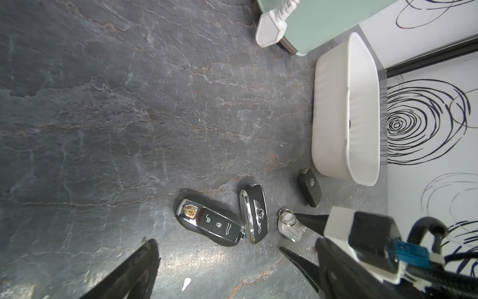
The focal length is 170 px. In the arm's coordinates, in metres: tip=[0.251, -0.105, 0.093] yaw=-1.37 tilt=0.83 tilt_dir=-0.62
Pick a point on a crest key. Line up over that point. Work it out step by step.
Crest key: at (209, 224)
Going straight down, the gripper lands at: (187, 214)
Error right in the picture ≈ 0.020 m
Error up in the picture ≈ -0.011 m
Picture right, in the arm's axes = (cos(yaw), sin(yaw)) = (cos(-1.37), sin(-1.37)) = (0.199, -0.980)
Picture up, in the arm's axes = (-sin(yaw), cos(yaw)) = (0.980, 0.199)
Move = error right × picture right + error up × picture up = 0.020 × (0.199, -0.980) + (-0.011) × (0.980, 0.199) = (-0.007, -0.022) m
Target = tip + move = (0.251, -0.105) + (-0.007, -0.022) = (0.244, -0.127) m
Length of the move = √((-0.007)² + (-0.022)²) = 0.023 m
Lined up before the move (within 0.02 m)? 0.023 ≥ 0.02, so no
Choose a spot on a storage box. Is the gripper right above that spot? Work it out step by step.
Storage box: at (328, 116)
Going straight down, the gripper lands at: (187, 214)
Error right in the picture ≈ 0.230 m
Error up in the picture ≈ 0.113 m
Picture right, in the arm's axes = (cos(yaw), sin(yaw)) = (cos(-1.37), sin(-1.37)) = (0.199, -0.980)
Picture up, in the arm's axes = (-sin(yaw), cos(yaw)) = (0.980, 0.199)
Move = error right × picture right + error up × picture up = 0.230 × (0.199, -0.980) + 0.113 × (0.980, 0.199) = (0.157, -0.203) m
Target = tip + move = (0.251, -0.105) + (0.157, -0.203) = (0.408, -0.308) m
Length of the move = √(0.157² + (-0.203)²) = 0.257 m
Lined up (within 0.02 m)? 0.257 ≥ 0.02, so no
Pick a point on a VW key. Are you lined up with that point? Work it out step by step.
VW key: at (310, 187)
Going straight down, the gripper lands at: (187, 214)
Error right in the picture ≈ 0.203 m
Error up in the picture ≈ 0.004 m
Picture right, in the arm's axes = (cos(yaw), sin(yaw)) = (cos(-1.37), sin(-1.37)) = (0.199, -0.980)
Picture up, in the arm's axes = (-sin(yaw), cos(yaw)) = (0.980, 0.199)
Move = error right × picture right + error up × picture up = 0.203 × (0.199, -0.980) + 0.004 × (0.980, 0.199) = (0.044, -0.198) m
Target = tip + move = (0.251, -0.105) + (0.044, -0.198) = (0.295, -0.303) m
Length of the move = √(0.044² + (-0.198)²) = 0.203 m
Lined up (within 0.02 m)? 0.203 ≥ 0.02, so no
